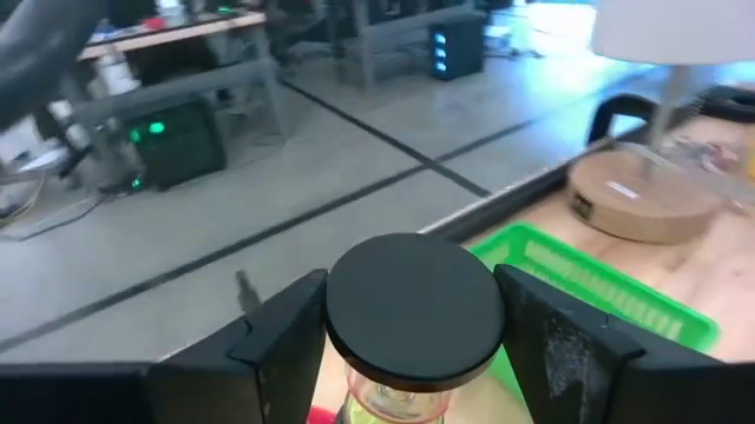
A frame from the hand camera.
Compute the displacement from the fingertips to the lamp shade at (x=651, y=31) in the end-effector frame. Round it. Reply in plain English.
0.20 m right, 0.09 m up and 0.22 m forward in the hand's frame.
